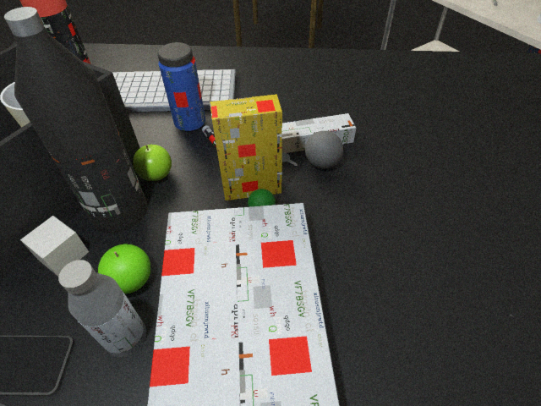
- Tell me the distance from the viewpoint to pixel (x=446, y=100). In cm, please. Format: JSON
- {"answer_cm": 79.5}
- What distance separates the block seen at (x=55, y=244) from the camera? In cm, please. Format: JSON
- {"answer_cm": 52.1}
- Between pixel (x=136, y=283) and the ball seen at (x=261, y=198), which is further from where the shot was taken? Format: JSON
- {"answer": "ball seen at (x=261, y=198)"}
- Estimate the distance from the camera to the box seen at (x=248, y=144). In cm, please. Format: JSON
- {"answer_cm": 54.9}
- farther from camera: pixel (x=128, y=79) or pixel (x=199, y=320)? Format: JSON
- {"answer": "pixel (x=128, y=79)"}
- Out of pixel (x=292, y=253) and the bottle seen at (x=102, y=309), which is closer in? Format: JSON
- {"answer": "bottle seen at (x=102, y=309)"}
